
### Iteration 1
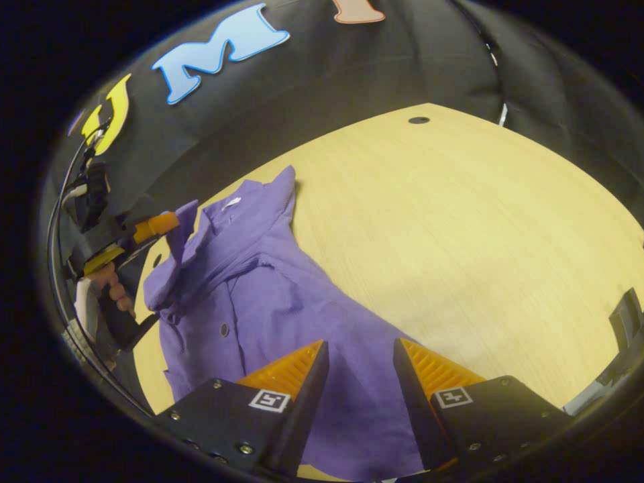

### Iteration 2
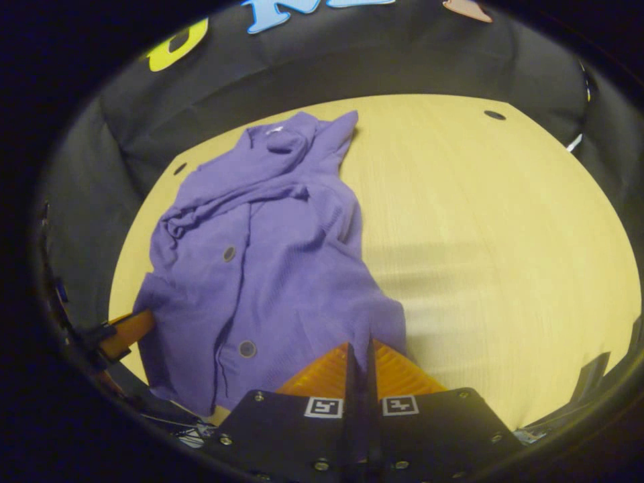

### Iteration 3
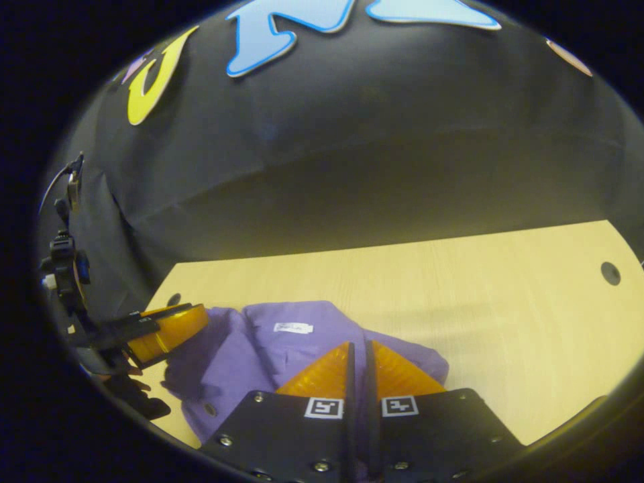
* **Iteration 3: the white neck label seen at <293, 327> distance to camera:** 0.26 metres
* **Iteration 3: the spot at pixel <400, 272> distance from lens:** 0.29 metres
